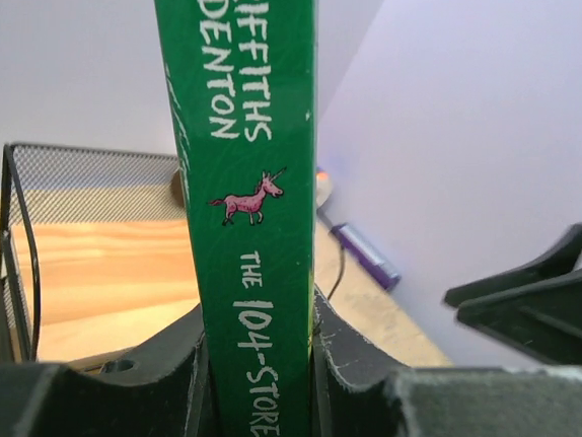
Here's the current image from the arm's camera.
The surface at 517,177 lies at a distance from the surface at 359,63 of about 42.5 centimetres.
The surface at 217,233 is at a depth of 7.6 centimetres.
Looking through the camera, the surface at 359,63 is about 90.0 centimetres away.
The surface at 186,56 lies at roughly 6.3 centimetres from the camera.
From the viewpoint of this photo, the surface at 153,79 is 64.0 centimetres away.
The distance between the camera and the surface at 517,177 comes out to 70.0 centimetres.
